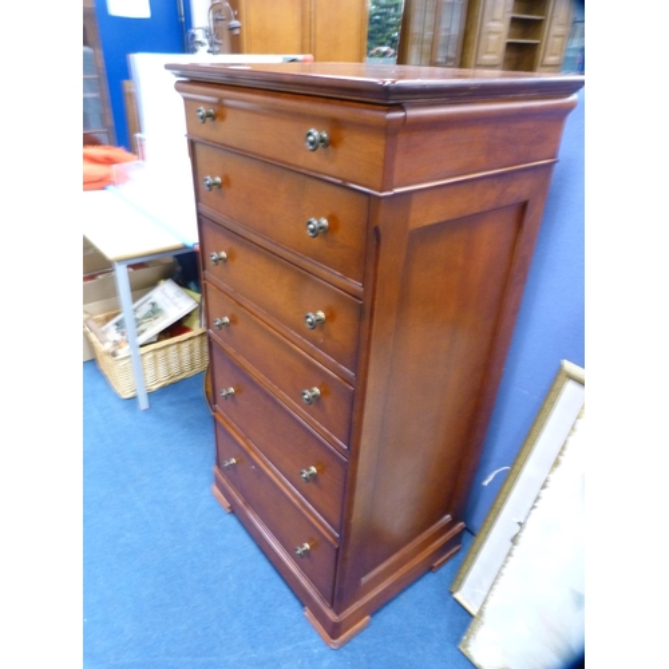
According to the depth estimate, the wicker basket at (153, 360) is 232 centimetres from the camera.
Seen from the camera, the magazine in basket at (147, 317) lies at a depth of 235 centimetres.
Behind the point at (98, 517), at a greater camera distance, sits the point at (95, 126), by 113 centimetres.
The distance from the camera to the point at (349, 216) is 126 centimetres.
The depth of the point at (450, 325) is 144 centimetres.
